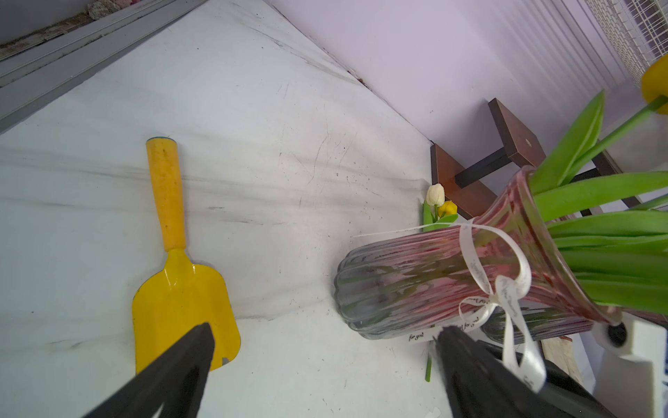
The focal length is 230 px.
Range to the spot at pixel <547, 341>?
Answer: 501 millimetres
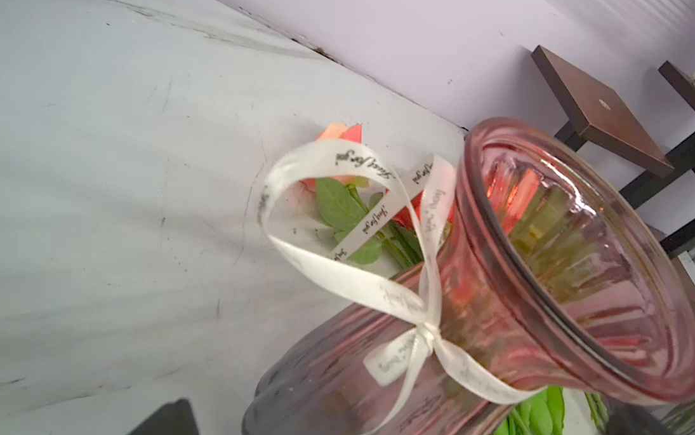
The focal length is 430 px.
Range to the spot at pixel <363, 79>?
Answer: 571 millimetres
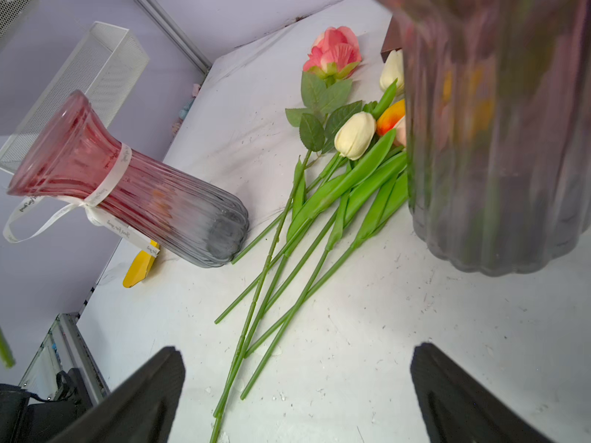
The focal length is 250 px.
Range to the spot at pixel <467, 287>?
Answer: 192 millimetres
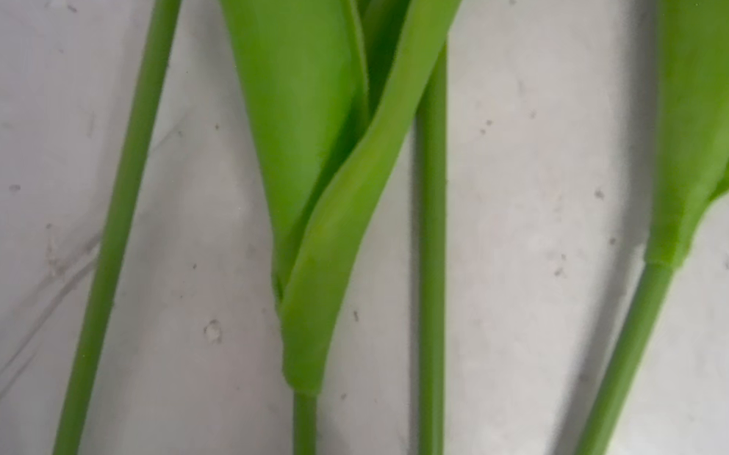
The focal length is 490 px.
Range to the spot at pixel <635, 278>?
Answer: 105 millimetres
